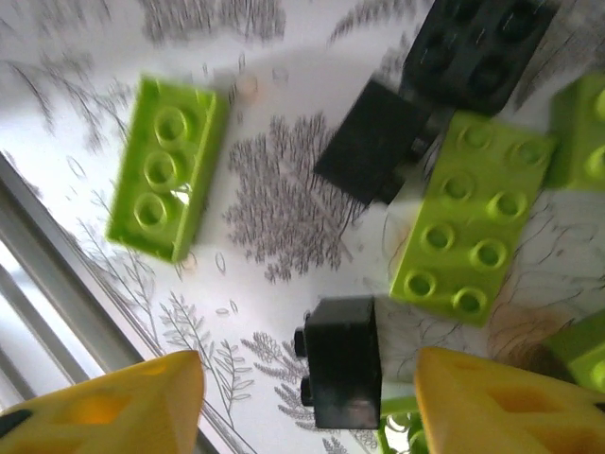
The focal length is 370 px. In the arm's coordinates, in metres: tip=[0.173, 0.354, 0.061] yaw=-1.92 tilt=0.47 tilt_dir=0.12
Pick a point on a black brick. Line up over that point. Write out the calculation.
Black brick: pixel (342, 375)
Going straight down, the gripper lands at: (320, 347)
Offset right in the picture: about 0.006 m
Offset up in the picture: about -0.007 m
Picture right, in the arm's axes = (cos(yaw), sin(yaw)) = (cos(-1.92), sin(-1.92)) = (-0.342, -0.940)
Picture up, in the arm's axes = (-sin(yaw), cos(yaw)) = (0.940, -0.342)
Move = offset right * picture right + offset up * picture up = 0.006 * (-0.342, -0.940) + (-0.007) * (0.940, -0.342) = (-0.009, -0.003) m
Target = tip + move = (0.173, 0.354) + (-0.009, -0.003) = (0.164, 0.351) m
Distance to move = sqrt((-0.009)^2 + (-0.003)^2) = 0.009 m
Already lined up (within 0.02 m)? 0.009 < 0.02, so yes
